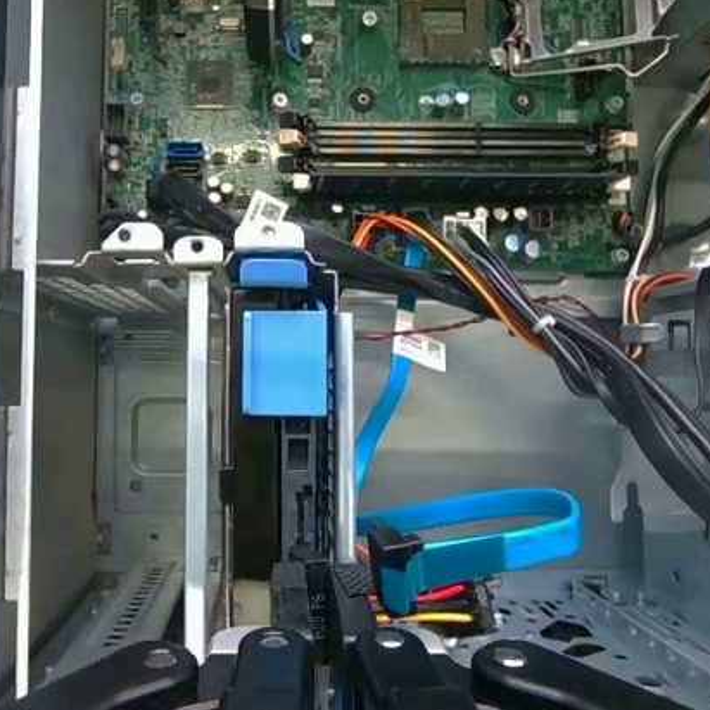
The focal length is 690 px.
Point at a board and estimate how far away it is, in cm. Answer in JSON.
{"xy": [182, 73], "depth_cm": 31.9}
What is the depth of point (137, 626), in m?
0.229
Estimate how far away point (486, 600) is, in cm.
17.8
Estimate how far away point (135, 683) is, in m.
0.099
